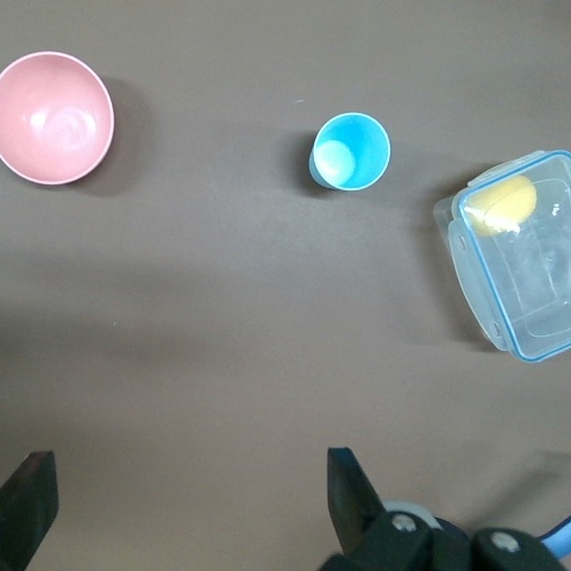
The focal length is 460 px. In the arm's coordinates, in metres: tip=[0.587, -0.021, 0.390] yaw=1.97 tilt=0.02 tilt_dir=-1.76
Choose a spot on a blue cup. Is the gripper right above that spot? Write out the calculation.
Blue cup: at (349, 159)
Going straight down, the gripper lands at: (218, 304)
Error right in the picture ≈ 0.151 m
Error up in the picture ≈ 0.167 m
Picture right, in the arm's axes = (cos(yaw), sin(yaw)) = (cos(1.97), sin(1.97)) = (-0.389, 0.921)
Picture up, in the arm's axes = (-sin(yaw), cos(yaw)) = (-0.921, -0.389)
Move = error right × picture right + error up × picture up = 0.151 × (-0.389, 0.921) + 0.167 × (-0.921, -0.389) = (-0.213, 0.074) m
Target = tip + move = (0.587, -0.021) + (-0.213, 0.074) = (0.374, 0.053) m
Length of the move = √((-0.213)² + 0.074²) = 0.225 m
Lined up (within 0.02 m)? 0.225 ≥ 0.02, so no
